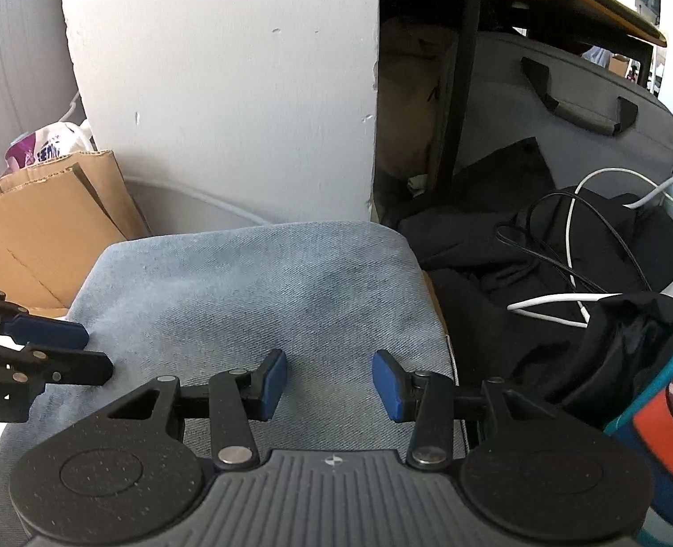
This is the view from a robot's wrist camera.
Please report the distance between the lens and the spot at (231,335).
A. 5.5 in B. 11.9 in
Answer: A
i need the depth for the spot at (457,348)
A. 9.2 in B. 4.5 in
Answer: A
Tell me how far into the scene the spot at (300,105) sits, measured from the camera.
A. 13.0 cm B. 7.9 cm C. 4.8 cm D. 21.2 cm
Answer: D
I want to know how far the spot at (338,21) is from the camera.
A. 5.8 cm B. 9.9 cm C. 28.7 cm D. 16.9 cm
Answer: D
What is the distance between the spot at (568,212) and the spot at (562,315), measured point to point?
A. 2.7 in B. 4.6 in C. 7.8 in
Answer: B
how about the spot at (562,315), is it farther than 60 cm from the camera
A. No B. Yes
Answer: A
